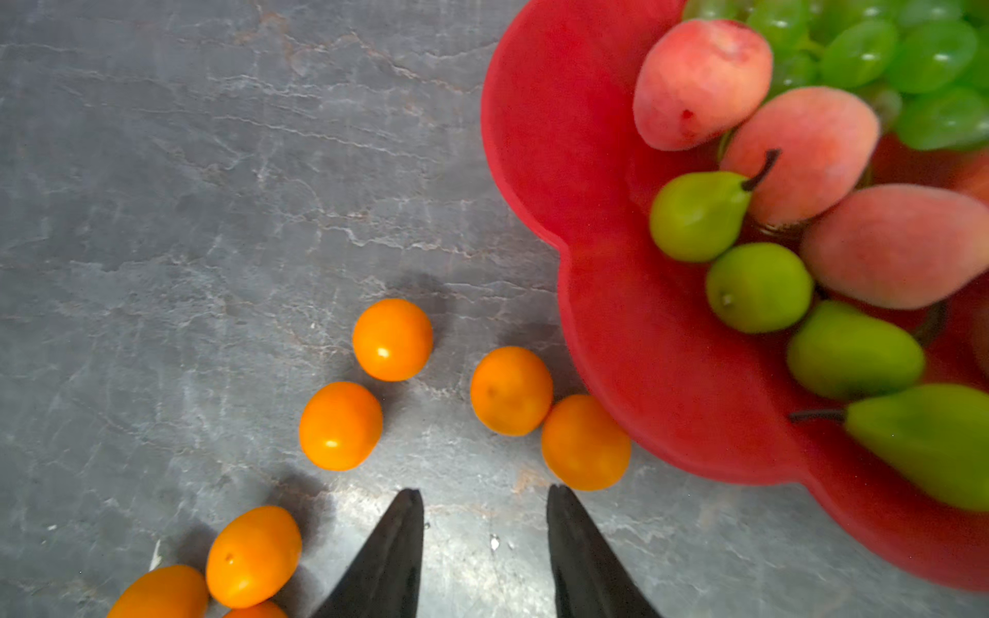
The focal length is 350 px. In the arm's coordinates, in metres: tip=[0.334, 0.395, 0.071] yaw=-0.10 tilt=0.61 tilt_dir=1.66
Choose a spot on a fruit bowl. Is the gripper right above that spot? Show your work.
Fruit bowl: at (695, 384)
Spot straight below the gripper: (504, 450)
Gap right in the image ≈ 0.064 m
Gap up in the image ≈ 0.030 m
Image right, in the arm's axes = (cos(yaw), sin(yaw)) = (cos(-0.10), sin(-0.10)) = (0.995, -0.100)
Image up, in the arm's axes = (-sin(yaw), cos(yaw)) = (0.100, 0.995)
Move = gap right × image right + gap up × image up = 0.064 × (0.995, -0.100) + 0.030 × (0.100, 0.995) = (0.067, 0.023) m
Target = tip + move = (0.334, 0.395) + (0.067, 0.023) = (0.401, 0.418) m
Distance to move = √(0.067² + 0.023²) = 0.071 m
Lined up (within 0.02 m)? 0.071 ≥ 0.02, so no
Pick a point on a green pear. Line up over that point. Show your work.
Green pear: at (853, 357)
Spot straight below the gripper: (504, 450)
Gap right in the image ≈ 0.113 m
Gap up in the image ≈ 0.038 m
Image right, in the arm's axes = (cos(yaw), sin(yaw)) = (cos(-0.10), sin(-0.10)) = (0.995, -0.100)
Image up, in the arm's axes = (-sin(yaw), cos(yaw)) = (0.100, 0.995)
Move = gap right × image right + gap up × image up = 0.113 × (0.995, -0.100) + 0.038 × (0.100, 0.995) = (0.116, 0.027) m
Target = tip + move = (0.334, 0.395) + (0.116, 0.027) = (0.450, 0.422) m
Distance to move = √(0.116² + 0.027²) = 0.119 m
Lined up before moving (within 0.02 m)? 0.119 ≥ 0.02, so no
